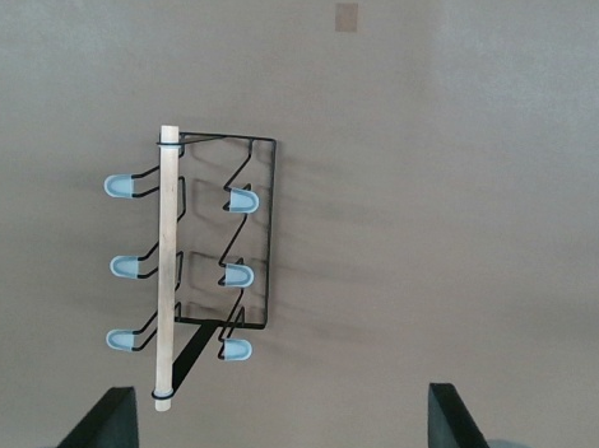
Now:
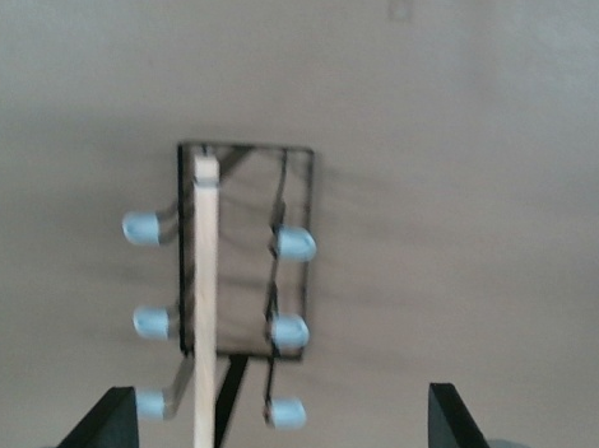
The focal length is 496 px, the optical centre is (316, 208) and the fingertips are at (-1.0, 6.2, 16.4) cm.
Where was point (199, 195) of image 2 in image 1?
[163, 153]
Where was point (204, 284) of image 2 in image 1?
[165, 226]
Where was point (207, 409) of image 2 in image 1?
[167, 339]
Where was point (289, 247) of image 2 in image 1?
[238, 202]
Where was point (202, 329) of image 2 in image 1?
[163, 265]
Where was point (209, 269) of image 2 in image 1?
[169, 213]
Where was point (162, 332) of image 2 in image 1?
[133, 273]
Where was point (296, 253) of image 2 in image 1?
[244, 209]
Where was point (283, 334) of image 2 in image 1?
[233, 277]
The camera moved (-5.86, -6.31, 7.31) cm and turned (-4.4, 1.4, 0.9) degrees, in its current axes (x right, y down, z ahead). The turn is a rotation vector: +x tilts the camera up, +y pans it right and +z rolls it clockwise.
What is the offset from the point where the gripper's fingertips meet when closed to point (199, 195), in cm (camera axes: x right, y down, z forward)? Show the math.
Same point in image 1: (163, 153)
Lens distortion: small
With the camera's turn undone = (163, 153) rotated by (4.4, -1.4, -0.9) degrees = (147, 116)
Parallax in y = 116 - 195 = -79 px
Pixels from centre = 116 - 208 = -92 px
Depth = (focal length * move down - pixels from centre * move ahead) / parallax = (496 * (-6.31) - (-92) * 7.31) / (-79) = (-3129.76 - (-672.52)) / (-79) = -2457.24 / (-79) = 31.1 cm
Right of the camera = (x - centre x) * depth / focal length = (199 - 316) * 31.1 / 496 = -7.3 cm
Down from the camera = (y - centre y) * depth / focal length = (195 - 208) * 31.1 / 496 = -0.8 cm
Offset = (right, down, depth) - fingertips = (-7.3, -0.8, 31.1) - (-1.0, 6.2, 16.4) = (-6.3, -7.0, 14.7) cm
If I closed now, would that point be between the fingertips? no
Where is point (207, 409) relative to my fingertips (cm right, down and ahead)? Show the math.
Same point in image 1: (167, 339)
Lens distortion: small
With the camera's turn undone = (167, 339) rotated by (4.4, -1.4, -0.9) degrees = (158, 302)
Parallax in y = 302 - 409 = -107 px
Pixels from centre = 302 - 208 = 94 px
Depth = (focal length * move down - pixels from centre * move ahead) / parallax = (496 * (-6.31) - 94 * 7.31) / (-107) = (-3129.76 - 687.14) / (-107) = -3816.9 / (-107) = 35.7 cm
Right of the camera = (x - centre x) * depth / focal length = (207 - 316) * 35.7 / 496 = -7.8 cm
Down from the camera = (y - centre y) * depth / focal length = (409 - 208) * 35.7 / 496 = 14.5 cm
Offset = (right, down, depth) - fingertips = (-7.8, 14.5, 35.7) - (-1.0, 6.2, 16.4) = (-6.8, 8.3, 19.3) cm
If I closed now, would that point be between the fingertips? no
